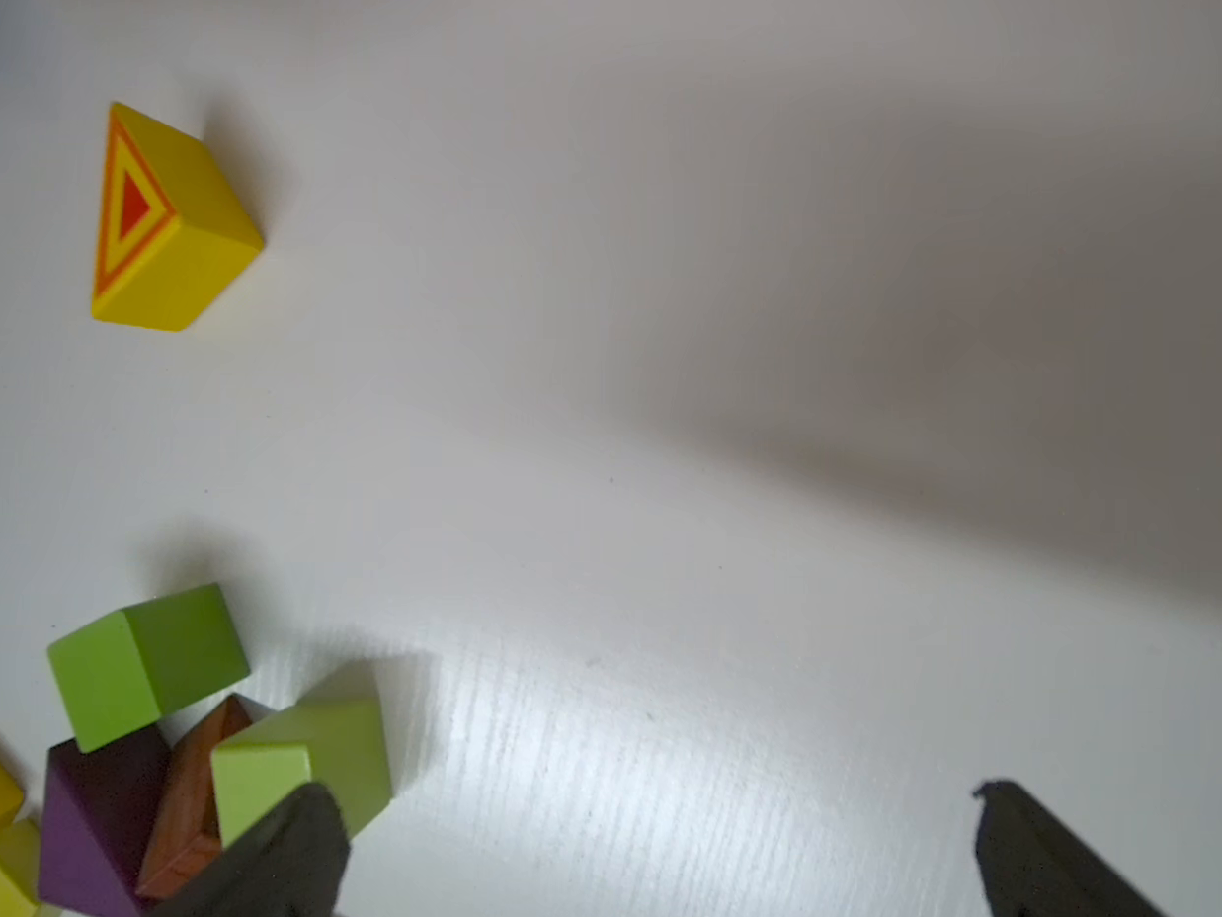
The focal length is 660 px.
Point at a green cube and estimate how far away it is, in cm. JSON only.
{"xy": [160, 654], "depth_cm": 18.3}
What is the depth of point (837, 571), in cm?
17.3
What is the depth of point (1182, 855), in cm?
15.9
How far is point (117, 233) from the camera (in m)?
0.182
